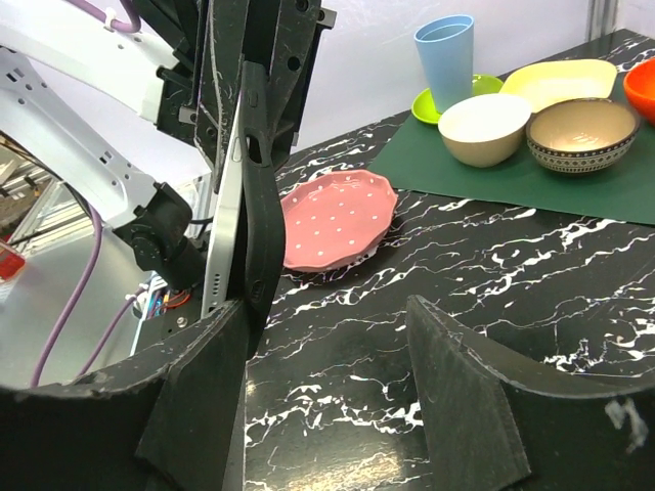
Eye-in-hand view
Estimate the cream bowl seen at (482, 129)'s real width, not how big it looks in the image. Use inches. Looks like 4.5 inches.
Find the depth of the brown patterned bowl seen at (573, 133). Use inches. It's 19.3 inches away.
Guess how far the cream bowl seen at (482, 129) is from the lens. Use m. Somewhere near 0.558 meters.
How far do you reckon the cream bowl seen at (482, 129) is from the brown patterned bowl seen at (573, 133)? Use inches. 4.5 inches
